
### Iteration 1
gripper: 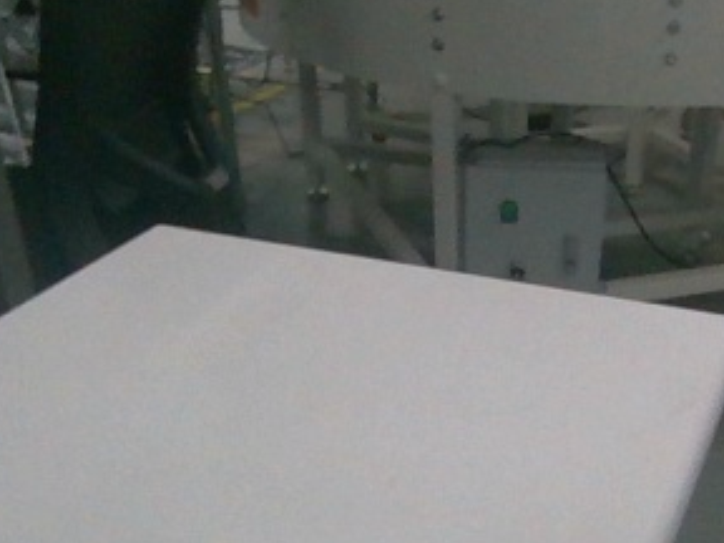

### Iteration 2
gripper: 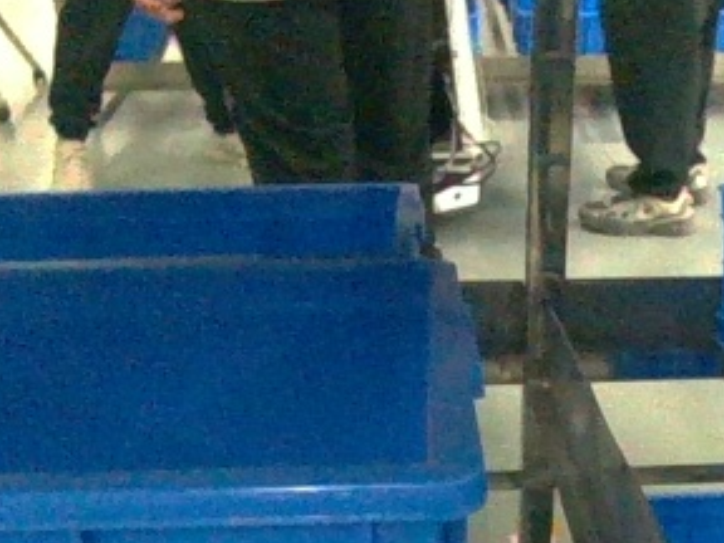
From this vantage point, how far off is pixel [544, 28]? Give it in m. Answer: about 0.935 m
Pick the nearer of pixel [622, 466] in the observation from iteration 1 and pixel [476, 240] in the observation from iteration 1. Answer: pixel [622, 466] in the observation from iteration 1
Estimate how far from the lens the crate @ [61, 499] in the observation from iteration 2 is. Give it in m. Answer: about 0.340 m
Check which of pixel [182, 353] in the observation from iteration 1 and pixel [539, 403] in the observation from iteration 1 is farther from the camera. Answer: pixel [182, 353] in the observation from iteration 1
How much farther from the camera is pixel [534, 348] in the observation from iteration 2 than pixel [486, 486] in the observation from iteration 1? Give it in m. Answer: 0.512 m
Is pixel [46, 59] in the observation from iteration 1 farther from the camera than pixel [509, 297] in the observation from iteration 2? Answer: yes
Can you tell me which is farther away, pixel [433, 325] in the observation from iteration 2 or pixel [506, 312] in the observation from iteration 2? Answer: pixel [506, 312] in the observation from iteration 2
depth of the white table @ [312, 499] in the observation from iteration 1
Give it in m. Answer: about 0.533 m
